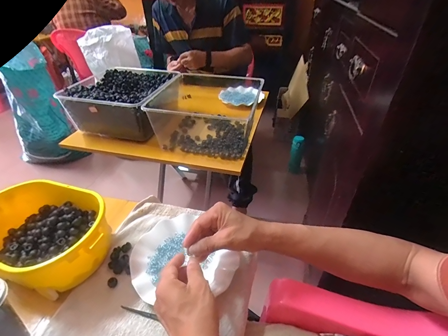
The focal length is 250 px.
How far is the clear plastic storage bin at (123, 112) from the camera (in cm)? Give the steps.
Opposite edges: (55, 96), (176, 73)
Real size ~ 43.1 cm
Apparent size = sqrt((176 - 55)**2 + (96 - 73)**2) = 123 px
Depth = focal length * real size / apparent size = 250 * 43.1 / 123 = 87.6 cm
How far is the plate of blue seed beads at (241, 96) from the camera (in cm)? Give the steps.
Opposite edges: (218, 96), (264, 96)
Real size ~ 18.9 cm
Apparent size = 264 - 218 = 46 px
Depth = focal length * real size / apparent size = 250 * 18.9 / 46 = 102.7 cm
